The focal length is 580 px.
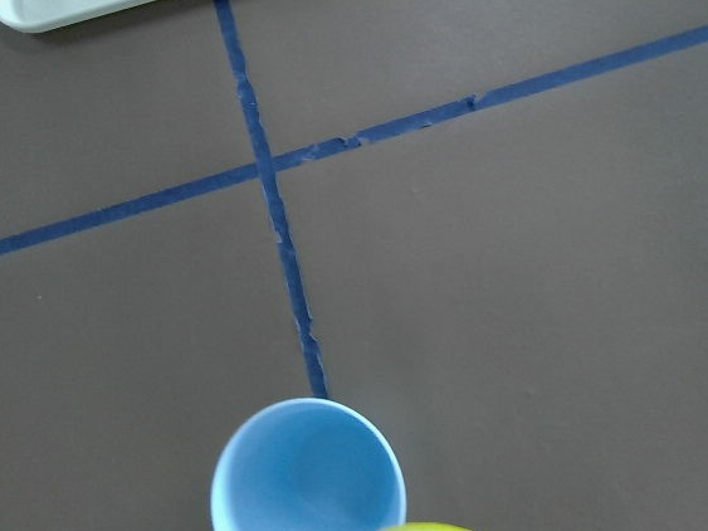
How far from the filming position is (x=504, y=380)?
308mm

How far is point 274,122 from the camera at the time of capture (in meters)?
0.355

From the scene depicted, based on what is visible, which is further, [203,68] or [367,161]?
[203,68]

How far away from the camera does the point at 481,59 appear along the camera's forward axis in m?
0.344

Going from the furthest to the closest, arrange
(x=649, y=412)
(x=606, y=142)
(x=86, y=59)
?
(x=86, y=59) → (x=606, y=142) → (x=649, y=412)

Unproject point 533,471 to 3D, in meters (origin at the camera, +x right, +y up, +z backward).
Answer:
(0.093, -0.106, -0.297)

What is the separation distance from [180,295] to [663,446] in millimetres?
274

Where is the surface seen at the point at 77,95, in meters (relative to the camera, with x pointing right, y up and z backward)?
(-0.177, 0.109, -0.377)

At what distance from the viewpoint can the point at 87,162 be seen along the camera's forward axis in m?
0.367

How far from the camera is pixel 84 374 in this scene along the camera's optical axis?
0.341m

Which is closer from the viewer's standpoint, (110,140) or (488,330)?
(488,330)

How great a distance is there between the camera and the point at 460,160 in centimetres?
33.4

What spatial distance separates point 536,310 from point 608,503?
10.3 centimetres

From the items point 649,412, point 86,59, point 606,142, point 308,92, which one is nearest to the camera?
point 649,412

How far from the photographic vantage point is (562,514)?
11.47 inches

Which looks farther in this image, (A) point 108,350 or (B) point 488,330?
(A) point 108,350

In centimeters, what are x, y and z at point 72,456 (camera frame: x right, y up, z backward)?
(-15.8, -10.7, -33.3)

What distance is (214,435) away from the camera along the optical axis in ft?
1.063

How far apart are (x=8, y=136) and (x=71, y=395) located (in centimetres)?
17.2

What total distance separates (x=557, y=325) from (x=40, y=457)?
0.975 ft

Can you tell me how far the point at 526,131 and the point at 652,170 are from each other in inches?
2.85

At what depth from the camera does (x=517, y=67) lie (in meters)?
0.340

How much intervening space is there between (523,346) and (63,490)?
0.874 ft
